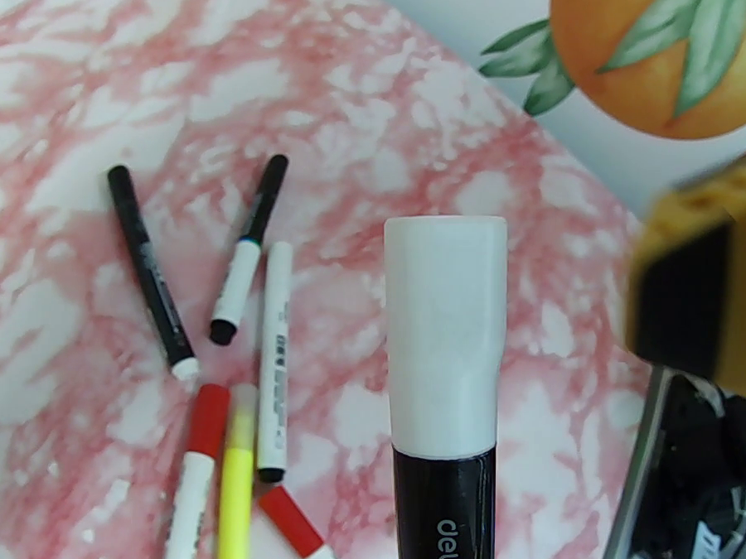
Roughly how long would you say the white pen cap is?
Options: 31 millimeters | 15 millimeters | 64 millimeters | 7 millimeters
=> 31 millimeters
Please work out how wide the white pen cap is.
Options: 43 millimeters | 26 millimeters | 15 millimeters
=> 15 millimeters
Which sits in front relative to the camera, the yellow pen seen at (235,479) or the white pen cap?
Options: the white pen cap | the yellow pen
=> the white pen cap
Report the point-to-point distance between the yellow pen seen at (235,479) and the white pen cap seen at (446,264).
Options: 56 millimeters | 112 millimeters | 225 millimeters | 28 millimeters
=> 225 millimeters
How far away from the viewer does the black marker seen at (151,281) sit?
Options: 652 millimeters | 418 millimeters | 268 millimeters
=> 268 millimeters
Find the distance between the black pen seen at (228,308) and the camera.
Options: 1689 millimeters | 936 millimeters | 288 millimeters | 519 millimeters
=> 288 millimeters
